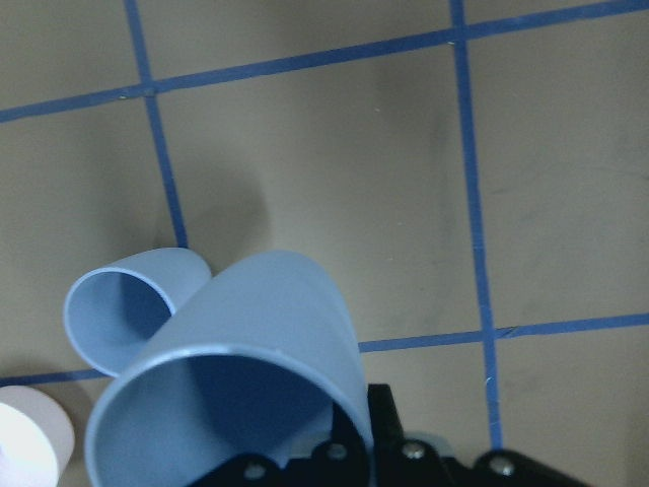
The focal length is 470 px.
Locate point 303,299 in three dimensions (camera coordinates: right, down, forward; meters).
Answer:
(-0.008, 0.020, 0.166)

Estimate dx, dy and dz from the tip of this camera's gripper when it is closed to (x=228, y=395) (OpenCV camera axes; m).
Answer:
(-0.052, 0.005, 0.034)

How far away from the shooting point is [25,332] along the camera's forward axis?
0.436 metres

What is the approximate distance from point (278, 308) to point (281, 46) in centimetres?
26.8

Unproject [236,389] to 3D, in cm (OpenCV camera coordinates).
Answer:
(-3.8, 6.1, 19.7)

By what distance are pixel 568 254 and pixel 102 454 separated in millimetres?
353

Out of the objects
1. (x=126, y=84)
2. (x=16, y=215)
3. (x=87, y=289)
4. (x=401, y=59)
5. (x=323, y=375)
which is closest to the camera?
(x=323, y=375)

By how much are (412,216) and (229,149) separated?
15.6cm

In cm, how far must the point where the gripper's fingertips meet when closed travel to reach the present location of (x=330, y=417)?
2.6

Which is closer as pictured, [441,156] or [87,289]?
[87,289]

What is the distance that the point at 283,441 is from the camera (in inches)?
7.15

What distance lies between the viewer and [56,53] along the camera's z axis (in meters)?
0.373

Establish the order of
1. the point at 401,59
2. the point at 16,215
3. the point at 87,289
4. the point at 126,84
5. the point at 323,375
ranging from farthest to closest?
the point at 16,215
the point at 126,84
the point at 401,59
the point at 87,289
the point at 323,375

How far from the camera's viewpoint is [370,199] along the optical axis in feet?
1.238

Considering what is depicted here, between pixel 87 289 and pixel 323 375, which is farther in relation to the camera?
pixel 87 289

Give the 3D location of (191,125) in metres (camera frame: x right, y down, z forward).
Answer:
(-0.108, -0.094, 0.377)

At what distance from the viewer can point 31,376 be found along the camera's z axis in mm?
448

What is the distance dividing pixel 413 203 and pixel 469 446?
22.6 cm

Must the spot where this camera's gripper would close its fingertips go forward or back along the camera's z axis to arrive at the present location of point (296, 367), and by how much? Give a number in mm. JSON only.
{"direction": "back", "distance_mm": 35}

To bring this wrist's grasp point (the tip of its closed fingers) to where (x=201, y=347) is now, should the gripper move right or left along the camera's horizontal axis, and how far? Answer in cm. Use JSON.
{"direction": "left", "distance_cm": 4.5}

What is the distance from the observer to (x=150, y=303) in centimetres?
38.2

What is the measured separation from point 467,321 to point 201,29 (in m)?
0.314

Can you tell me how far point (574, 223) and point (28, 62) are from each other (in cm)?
45.2

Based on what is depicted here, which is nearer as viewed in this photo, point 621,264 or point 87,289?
point 87,289

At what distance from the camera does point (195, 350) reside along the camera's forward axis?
0.124 m

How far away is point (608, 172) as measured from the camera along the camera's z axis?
356mm

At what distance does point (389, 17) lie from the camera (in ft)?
1.132
